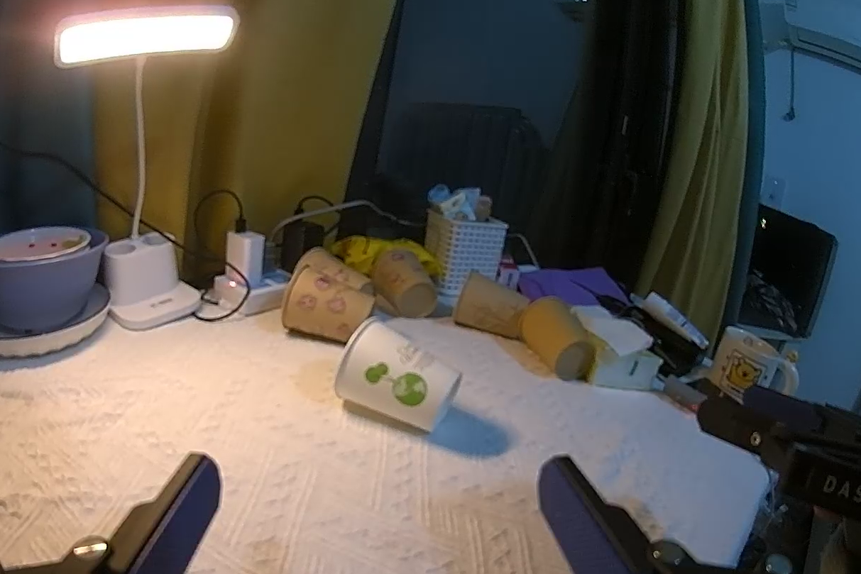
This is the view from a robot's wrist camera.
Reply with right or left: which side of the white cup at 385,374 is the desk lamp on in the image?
left
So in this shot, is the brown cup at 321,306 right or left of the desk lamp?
right
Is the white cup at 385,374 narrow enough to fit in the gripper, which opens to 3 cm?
no
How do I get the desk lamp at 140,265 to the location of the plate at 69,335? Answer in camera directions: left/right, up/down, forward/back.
left 2.7 cm / down 7.9 cm / back 9.0 cm
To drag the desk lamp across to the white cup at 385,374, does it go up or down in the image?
down
